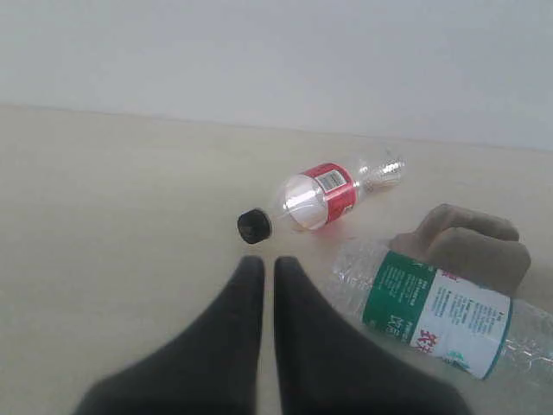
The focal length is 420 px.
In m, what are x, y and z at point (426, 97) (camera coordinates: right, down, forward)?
(0.231, -0.139, 0.653)

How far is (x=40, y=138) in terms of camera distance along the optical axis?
0.609 metres

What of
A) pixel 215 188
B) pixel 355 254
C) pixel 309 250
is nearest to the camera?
pixel 355 254

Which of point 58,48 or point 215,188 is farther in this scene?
point 58,48

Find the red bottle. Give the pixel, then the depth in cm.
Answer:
(320, 197), 42.8 cm

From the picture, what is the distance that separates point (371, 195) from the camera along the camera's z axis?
0.534m

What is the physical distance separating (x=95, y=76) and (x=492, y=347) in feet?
1.999

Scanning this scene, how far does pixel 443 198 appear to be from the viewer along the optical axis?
53.5cm

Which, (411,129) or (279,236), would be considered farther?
(411,129)

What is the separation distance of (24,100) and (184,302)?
49.2cm

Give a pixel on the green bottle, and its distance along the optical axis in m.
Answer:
[441, 316], 0.306 m

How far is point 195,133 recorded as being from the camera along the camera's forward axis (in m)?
0.654

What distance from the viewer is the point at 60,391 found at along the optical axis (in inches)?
11.53

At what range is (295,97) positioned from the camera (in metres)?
0.659

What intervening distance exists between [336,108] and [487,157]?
0.237 m

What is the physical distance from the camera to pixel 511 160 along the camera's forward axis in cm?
64.1

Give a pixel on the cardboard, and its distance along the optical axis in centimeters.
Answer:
[471,246], 38.7 centimeters

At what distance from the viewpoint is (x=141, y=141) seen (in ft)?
2.034

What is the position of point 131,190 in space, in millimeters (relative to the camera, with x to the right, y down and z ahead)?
(-171, 3, 510)

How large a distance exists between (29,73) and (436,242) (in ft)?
2.009
